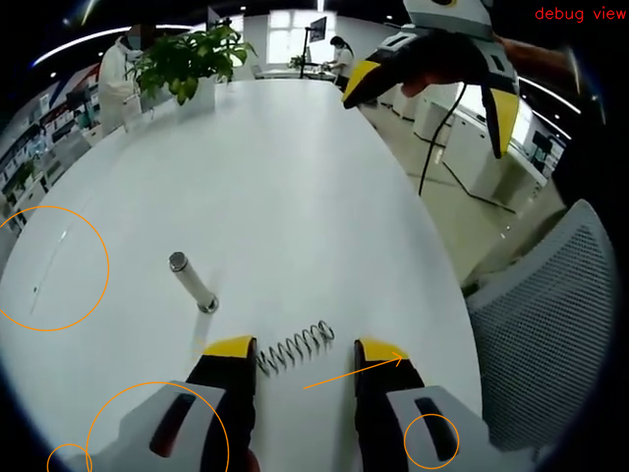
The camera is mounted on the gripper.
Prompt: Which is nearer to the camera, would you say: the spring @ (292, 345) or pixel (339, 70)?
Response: the spring @ (292, 345)

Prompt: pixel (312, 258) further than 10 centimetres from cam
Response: yes

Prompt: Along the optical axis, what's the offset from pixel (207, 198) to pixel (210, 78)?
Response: ~21.5 centimetres

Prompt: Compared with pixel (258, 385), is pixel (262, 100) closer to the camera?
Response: no

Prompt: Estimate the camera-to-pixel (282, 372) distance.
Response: ~11.5 centimetres

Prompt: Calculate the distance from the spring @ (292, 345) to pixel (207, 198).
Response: ~18.7 centimetres

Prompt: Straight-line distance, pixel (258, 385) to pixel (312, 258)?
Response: ~11.0 centimetres

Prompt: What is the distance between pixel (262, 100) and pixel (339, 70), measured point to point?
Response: ~268.6 centimetres

